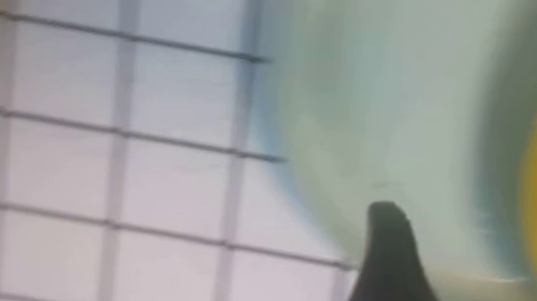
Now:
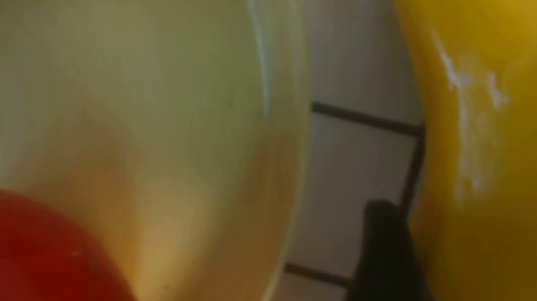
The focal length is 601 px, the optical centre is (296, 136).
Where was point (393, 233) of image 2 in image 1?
on the gripper
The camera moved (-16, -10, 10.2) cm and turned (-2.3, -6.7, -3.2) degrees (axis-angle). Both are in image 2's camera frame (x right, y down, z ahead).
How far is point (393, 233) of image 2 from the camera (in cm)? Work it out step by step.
Same point in image 1: it moves with the camera, so can't triangulate
Depth by eye ≈ 10.0 cm
